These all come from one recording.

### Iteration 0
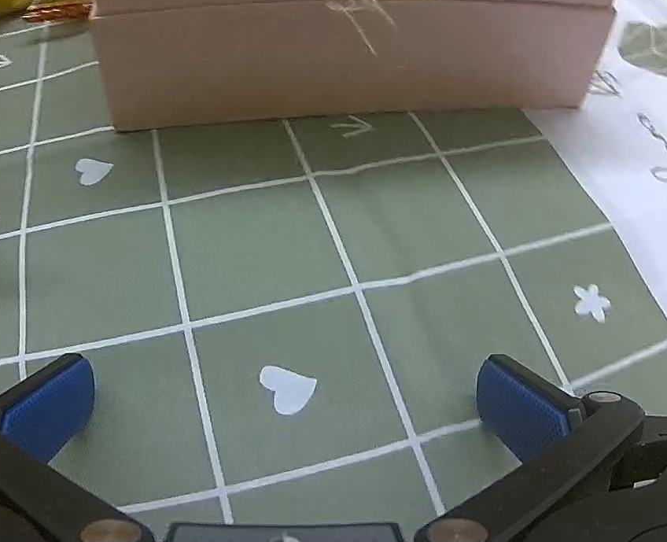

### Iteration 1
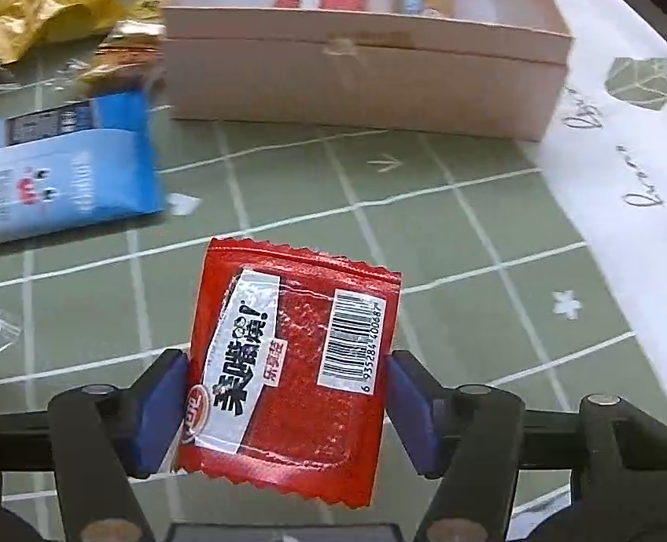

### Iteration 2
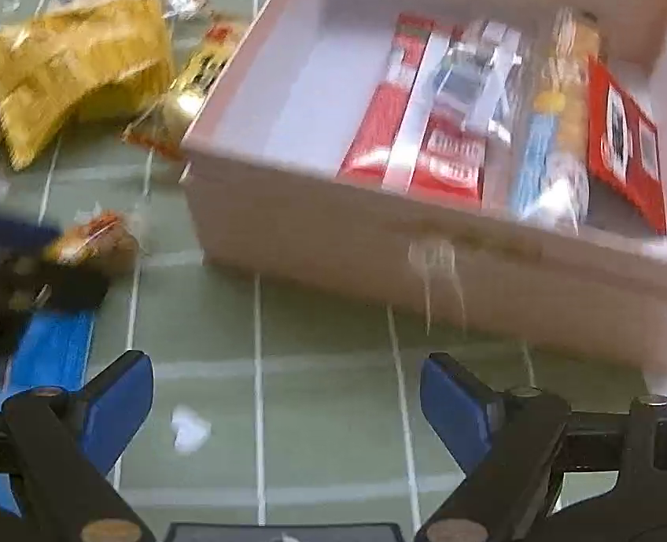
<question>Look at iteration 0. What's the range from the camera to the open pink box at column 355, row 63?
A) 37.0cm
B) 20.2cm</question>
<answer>B</answer>
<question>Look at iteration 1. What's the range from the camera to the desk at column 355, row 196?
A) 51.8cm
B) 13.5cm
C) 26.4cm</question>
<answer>C</answer>
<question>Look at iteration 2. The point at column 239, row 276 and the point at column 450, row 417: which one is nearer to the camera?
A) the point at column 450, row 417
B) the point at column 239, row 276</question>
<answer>A</answer>
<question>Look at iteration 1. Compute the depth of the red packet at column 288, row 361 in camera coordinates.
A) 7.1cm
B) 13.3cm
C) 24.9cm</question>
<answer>B</answer>
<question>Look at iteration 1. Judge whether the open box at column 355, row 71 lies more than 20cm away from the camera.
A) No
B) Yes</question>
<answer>B</answer>
